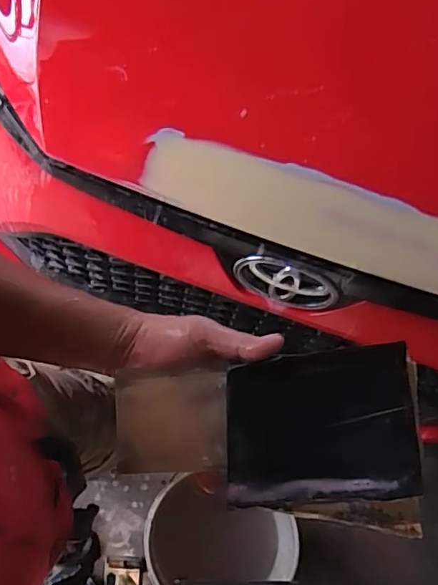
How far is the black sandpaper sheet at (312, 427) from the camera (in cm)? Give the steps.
Opposite edges: (226, 427), (417, 427)
Real span ≈ 14.4 cm
Apparent span = 417 − 226 = 191 px
Focal length ≈ 530 px
Distance from the camera = focal length × real span / apparent span = 530 × 14.4 / 191 = 40.0 cm
